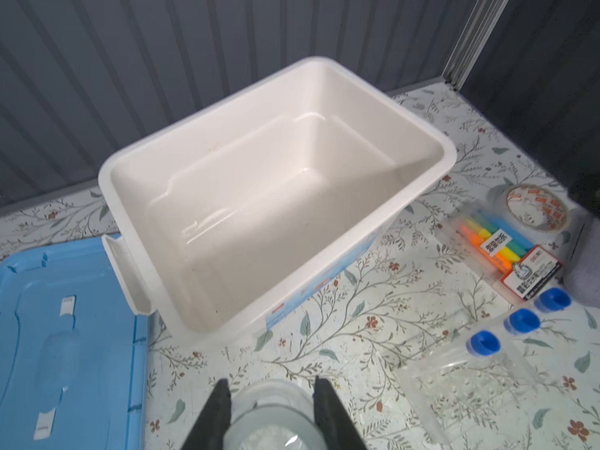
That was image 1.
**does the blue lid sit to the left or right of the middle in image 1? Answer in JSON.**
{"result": "left"}

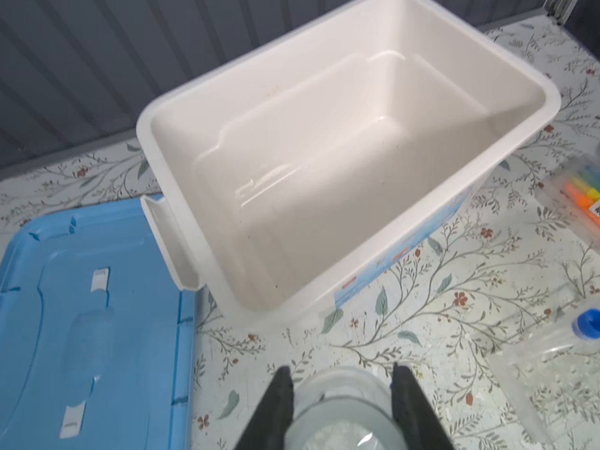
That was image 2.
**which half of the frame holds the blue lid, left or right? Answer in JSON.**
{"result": "left"}

